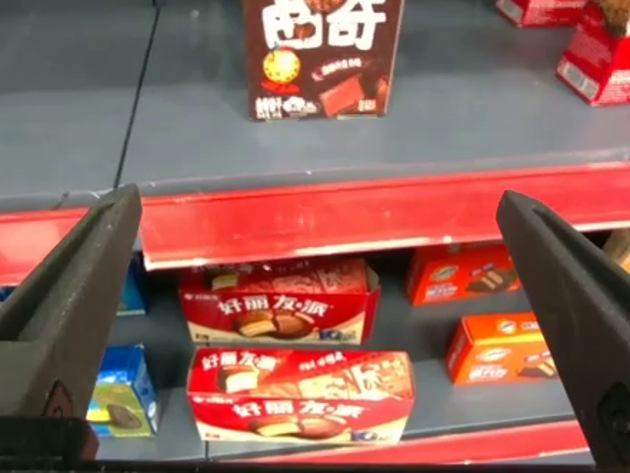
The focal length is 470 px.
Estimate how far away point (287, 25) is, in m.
0.266
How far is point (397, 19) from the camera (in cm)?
26.7
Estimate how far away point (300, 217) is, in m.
0.273
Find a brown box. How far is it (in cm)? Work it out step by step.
Location: (322, 3)
Opposite edges: (246, 39), (396, 39)
Size in pixels = 396 - 246 = 150 px
True size: about 8.8 cm
Distance = focal length * true size / size in pixels = 470 * 8.8 / 150 = 27.6 cm
